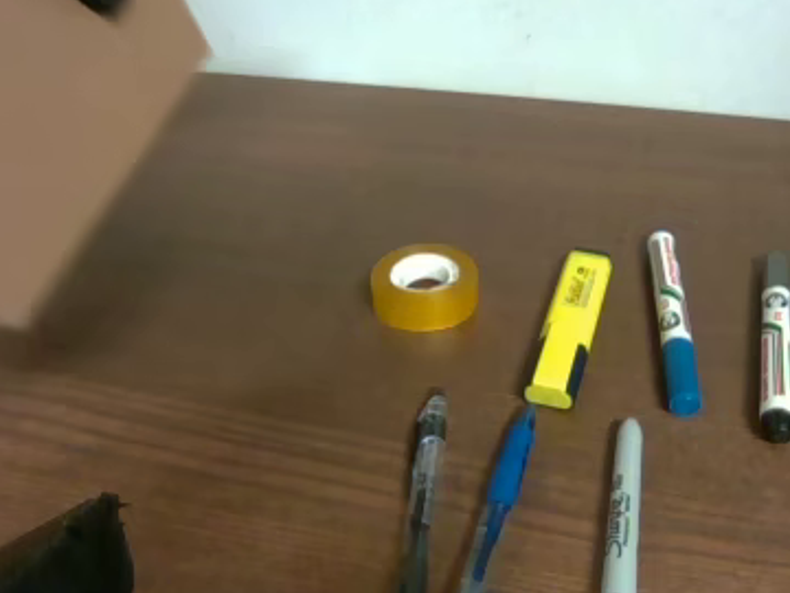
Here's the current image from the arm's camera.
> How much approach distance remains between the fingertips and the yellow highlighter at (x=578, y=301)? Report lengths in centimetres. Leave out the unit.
25.7
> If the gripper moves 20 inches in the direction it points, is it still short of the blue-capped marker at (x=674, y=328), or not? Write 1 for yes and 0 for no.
0
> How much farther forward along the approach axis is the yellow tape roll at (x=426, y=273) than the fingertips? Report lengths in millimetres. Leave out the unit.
278
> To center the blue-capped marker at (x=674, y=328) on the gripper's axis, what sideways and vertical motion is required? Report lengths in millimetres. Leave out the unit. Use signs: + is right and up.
(+93, -98)
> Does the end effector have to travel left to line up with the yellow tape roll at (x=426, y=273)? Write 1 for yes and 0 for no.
1
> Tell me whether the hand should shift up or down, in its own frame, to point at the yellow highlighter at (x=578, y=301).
down
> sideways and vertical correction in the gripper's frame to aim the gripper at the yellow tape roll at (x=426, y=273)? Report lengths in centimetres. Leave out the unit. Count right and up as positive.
(-3.1, -8.8)
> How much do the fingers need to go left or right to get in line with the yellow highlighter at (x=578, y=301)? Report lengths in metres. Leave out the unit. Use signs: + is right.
+0.048
